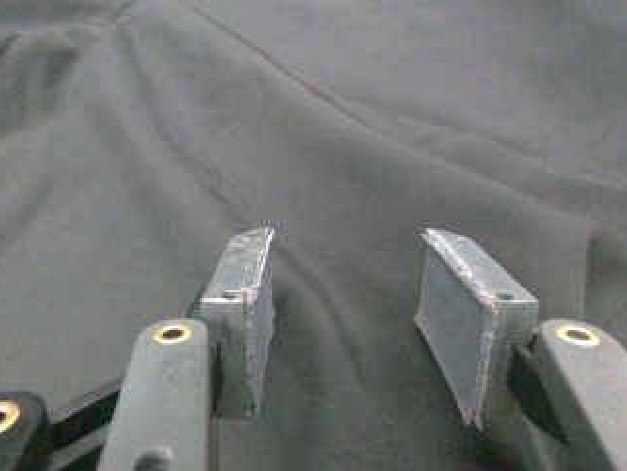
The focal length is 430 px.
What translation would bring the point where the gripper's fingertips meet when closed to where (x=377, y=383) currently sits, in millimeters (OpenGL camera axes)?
(10, -37, -12)

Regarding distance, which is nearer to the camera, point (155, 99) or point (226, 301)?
point (226, 301)

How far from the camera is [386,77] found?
18.5 cm

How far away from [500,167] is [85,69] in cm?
18.9

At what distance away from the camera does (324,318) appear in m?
0.136

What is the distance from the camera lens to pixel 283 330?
0.440ft

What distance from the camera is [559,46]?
18.0cm

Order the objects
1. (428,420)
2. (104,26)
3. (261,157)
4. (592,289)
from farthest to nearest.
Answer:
(104,26) > (261,157) > (592,289) > (428,420)

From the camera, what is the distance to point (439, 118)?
173 mm

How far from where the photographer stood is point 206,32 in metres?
0.203

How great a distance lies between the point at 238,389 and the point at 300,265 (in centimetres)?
7.4

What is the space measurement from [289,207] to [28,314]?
3.76 inches

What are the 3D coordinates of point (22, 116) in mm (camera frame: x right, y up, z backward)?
(-126, 52, -183)

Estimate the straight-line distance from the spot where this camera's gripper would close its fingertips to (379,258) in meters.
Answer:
0.037

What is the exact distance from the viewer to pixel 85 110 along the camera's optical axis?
7.32 inches

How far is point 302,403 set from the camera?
124 millimetres

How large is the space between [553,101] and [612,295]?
3.27 inches

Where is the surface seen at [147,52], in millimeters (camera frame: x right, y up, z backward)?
(-79, 87, -201)

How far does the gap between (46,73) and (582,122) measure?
0.234 metres

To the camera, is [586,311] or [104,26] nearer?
[586,311]

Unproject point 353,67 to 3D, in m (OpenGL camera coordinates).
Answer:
(0.018, 0.075, -0.190)

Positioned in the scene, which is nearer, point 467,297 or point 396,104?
point 467,297

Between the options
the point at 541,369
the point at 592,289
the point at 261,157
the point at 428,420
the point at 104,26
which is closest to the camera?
the point at 541,369

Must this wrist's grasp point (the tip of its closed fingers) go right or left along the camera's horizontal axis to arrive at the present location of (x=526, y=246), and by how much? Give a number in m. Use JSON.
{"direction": "right", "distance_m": 0.062}

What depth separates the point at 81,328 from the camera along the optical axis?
0.453 feet

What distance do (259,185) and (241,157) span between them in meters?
0.016

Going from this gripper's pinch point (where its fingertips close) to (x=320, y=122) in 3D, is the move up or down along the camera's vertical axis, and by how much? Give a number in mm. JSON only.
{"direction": "up", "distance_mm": 53}
